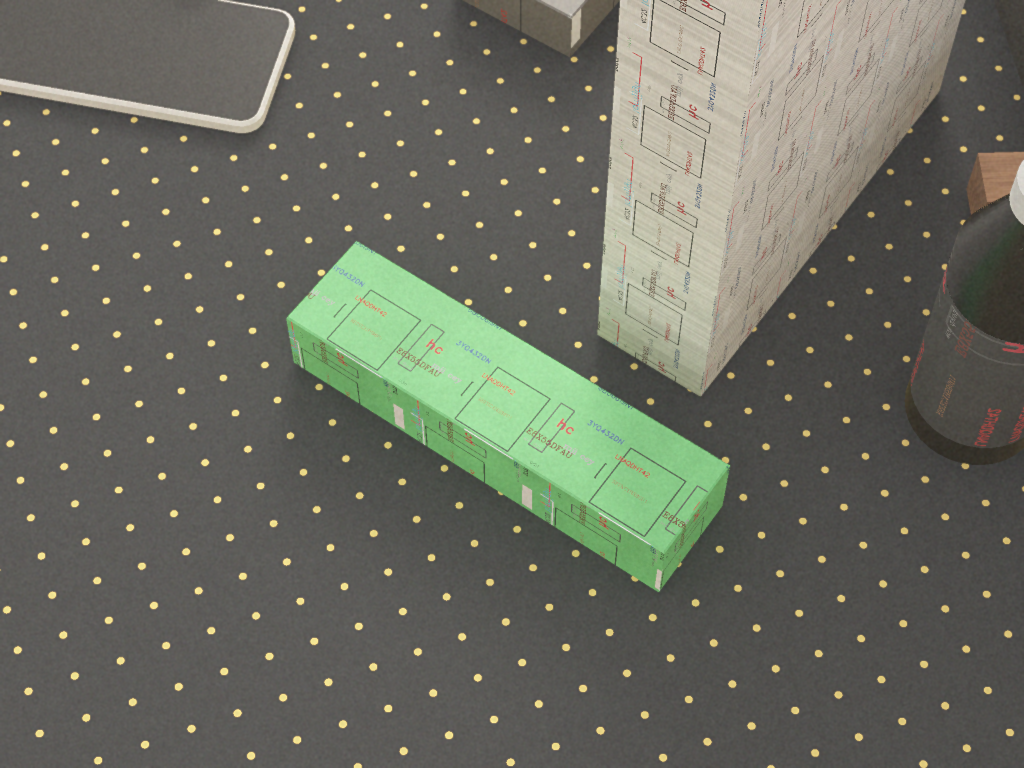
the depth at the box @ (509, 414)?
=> 32.2 in
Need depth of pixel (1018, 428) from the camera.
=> 32.5 in
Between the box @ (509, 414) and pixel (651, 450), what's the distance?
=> 2.3 in
